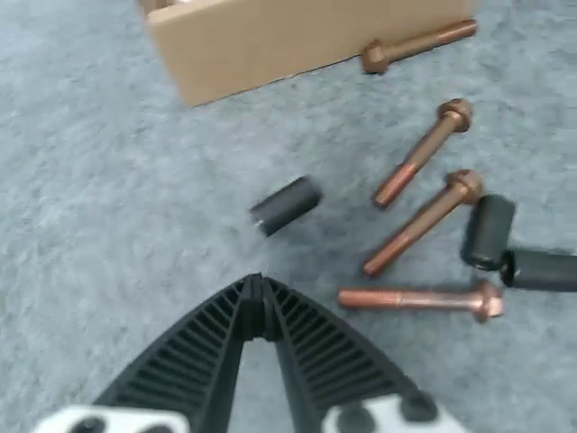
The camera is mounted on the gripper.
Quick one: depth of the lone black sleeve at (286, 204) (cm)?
21.0 cm
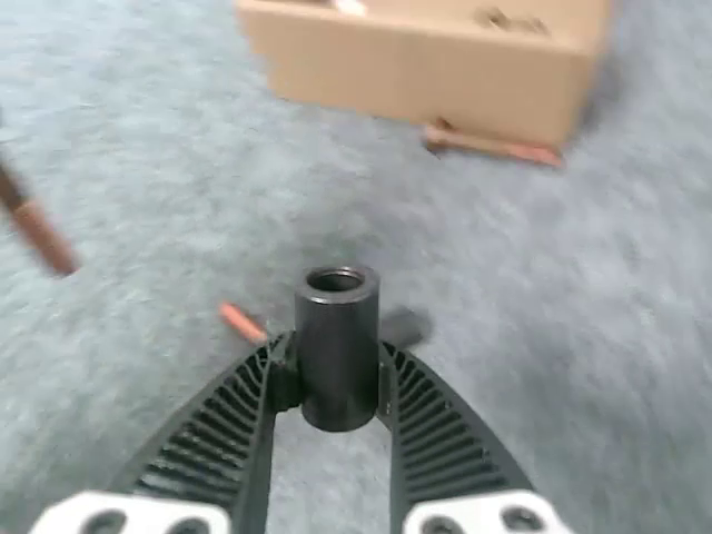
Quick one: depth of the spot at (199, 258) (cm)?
28.5 cm
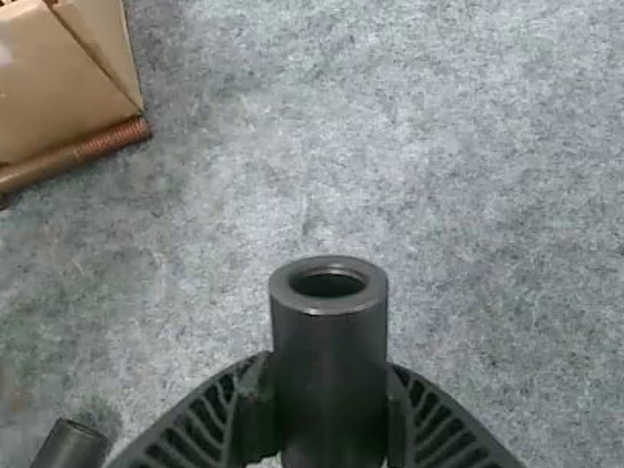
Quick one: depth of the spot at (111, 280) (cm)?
26.9 cm
